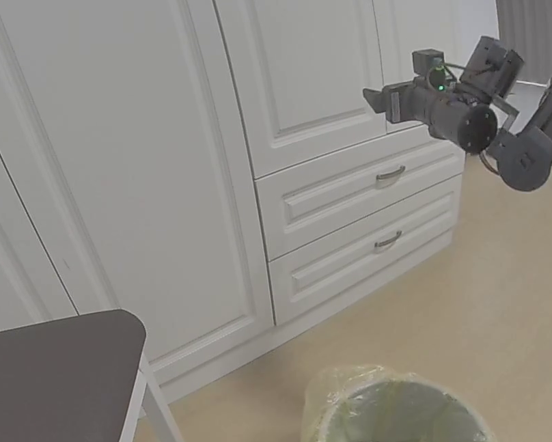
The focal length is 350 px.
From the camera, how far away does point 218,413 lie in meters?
0.70

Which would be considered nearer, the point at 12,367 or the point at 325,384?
the point at 12,367

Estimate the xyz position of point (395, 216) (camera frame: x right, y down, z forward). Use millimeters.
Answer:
(328, -22, 1009)

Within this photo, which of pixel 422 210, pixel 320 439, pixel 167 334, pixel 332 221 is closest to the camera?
pixel 320 439

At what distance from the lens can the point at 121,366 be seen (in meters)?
0.29

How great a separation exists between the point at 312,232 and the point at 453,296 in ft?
1.68

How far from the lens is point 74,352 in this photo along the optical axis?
0.30 m

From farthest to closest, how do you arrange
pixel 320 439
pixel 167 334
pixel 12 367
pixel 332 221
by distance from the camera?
pixel 332 221 → pixel 167 334 → pixel 320 439 → pixel 12 367

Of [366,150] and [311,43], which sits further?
[366,150]

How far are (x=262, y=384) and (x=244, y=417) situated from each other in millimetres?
100

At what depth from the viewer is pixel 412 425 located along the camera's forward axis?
470mm

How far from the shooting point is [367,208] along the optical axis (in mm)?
923

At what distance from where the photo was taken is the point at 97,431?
0.710 feet

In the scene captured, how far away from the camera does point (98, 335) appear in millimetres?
327

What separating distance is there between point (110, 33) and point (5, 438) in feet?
1.80

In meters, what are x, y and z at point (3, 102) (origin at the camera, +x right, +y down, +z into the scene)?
(-0.358, -0.195, 0.406)

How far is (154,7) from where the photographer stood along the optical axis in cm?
51.6

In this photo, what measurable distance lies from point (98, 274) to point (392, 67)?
0.80 m

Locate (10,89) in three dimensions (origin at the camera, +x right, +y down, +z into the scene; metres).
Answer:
(-0.346, -0.212, 0.410)

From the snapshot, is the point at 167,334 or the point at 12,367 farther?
the point at 167,334

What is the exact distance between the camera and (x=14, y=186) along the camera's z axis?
17.25 inches

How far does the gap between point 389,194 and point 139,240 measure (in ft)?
2.16

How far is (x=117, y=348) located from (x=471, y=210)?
1598 mm
